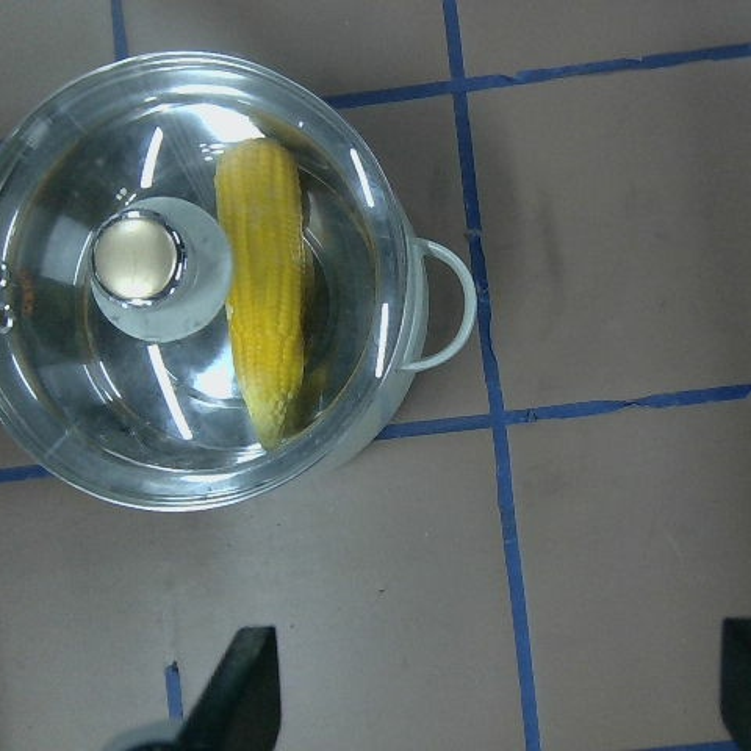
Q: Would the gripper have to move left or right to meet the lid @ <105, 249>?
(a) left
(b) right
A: (a)
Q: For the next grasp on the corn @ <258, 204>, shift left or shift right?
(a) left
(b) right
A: (a)
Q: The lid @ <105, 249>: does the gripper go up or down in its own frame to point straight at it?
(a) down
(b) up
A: (b)
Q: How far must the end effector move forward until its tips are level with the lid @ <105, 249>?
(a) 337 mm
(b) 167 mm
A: (b)
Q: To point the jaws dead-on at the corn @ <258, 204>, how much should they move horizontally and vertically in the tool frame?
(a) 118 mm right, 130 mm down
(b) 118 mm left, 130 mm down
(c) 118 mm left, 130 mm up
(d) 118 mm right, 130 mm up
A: (c)
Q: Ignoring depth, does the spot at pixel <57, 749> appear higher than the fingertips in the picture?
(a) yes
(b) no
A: (b)
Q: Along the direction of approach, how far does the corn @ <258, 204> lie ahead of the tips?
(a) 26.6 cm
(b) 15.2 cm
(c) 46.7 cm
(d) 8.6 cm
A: (a)
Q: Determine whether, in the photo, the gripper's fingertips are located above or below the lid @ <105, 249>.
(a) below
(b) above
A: (a)
